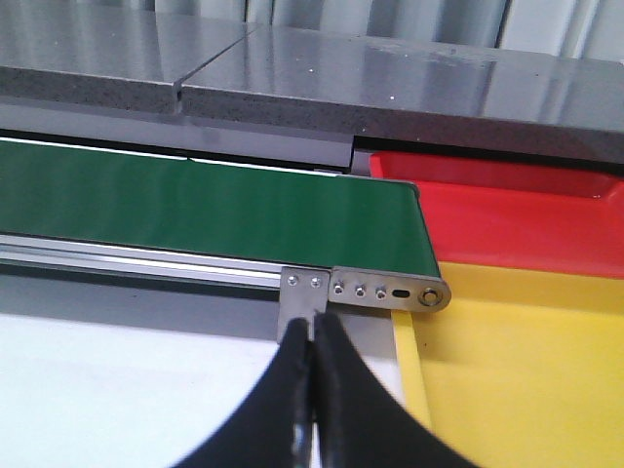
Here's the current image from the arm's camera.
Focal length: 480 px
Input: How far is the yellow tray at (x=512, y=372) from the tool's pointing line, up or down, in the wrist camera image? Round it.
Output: 0.15 m down.
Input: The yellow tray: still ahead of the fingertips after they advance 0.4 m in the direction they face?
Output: No.
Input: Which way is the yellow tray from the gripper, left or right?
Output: Right.
